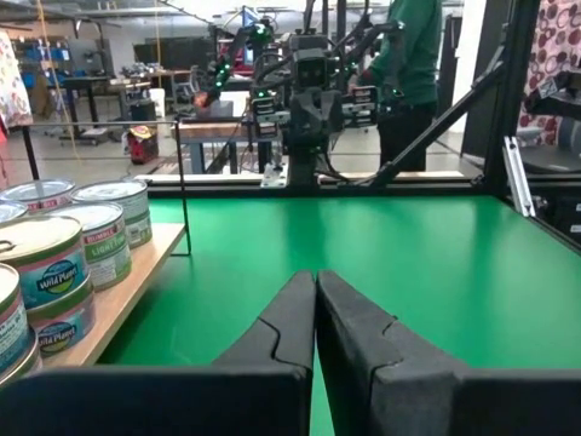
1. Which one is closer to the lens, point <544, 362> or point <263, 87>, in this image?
point <544, 362>
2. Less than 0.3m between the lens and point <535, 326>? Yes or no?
no
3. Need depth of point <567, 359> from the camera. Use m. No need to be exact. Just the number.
0.33
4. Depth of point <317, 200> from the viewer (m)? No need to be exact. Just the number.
0.71
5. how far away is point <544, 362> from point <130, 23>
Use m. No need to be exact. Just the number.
4.42
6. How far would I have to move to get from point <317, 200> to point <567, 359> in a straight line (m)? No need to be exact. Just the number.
0.45
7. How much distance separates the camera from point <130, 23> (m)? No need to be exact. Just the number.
3.82
